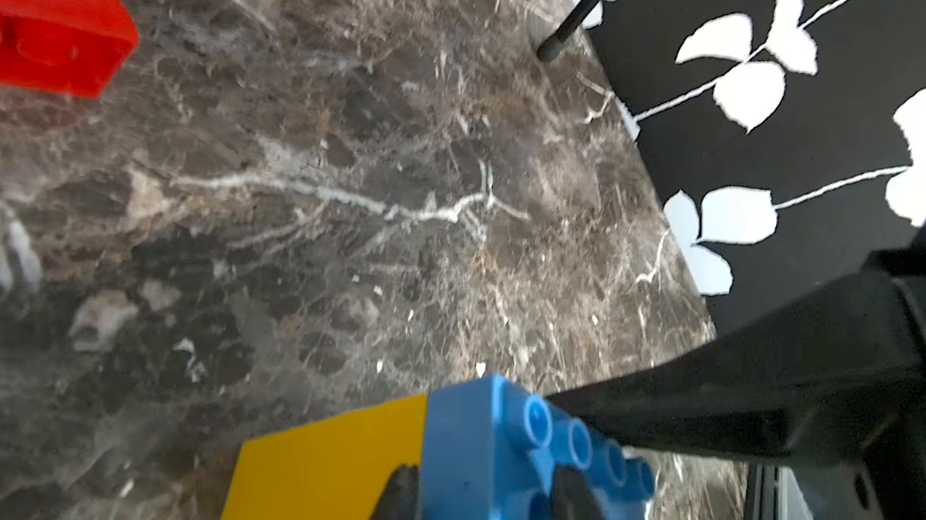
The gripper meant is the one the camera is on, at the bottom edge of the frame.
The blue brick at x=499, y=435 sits 15 millimetres from the gripper's fingertips.
